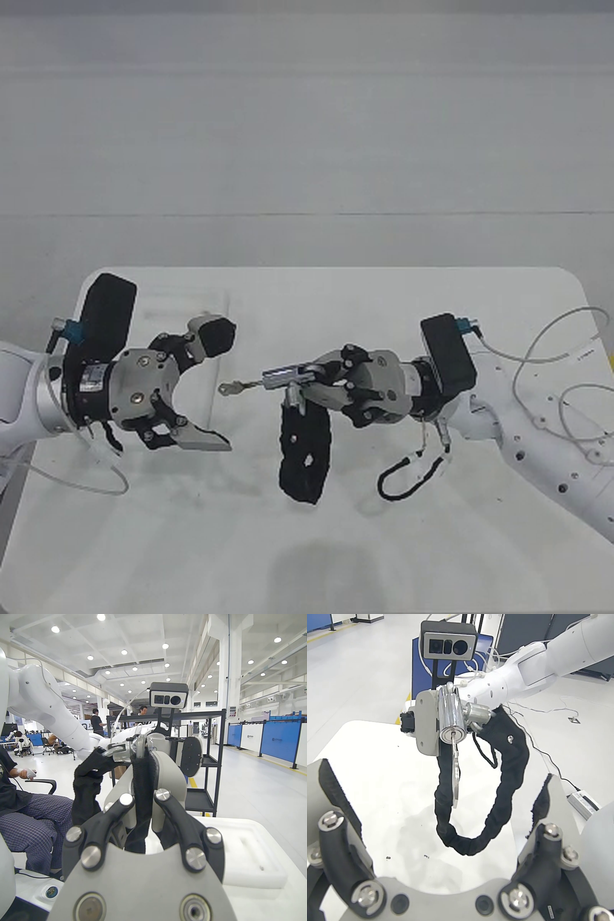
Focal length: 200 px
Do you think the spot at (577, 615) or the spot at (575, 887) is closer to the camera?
the spot at (575, 887)

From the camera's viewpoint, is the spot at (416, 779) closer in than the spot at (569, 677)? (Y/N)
Y

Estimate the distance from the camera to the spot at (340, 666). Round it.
107 in

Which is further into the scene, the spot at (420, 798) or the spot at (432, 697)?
the spot at (420, 798)

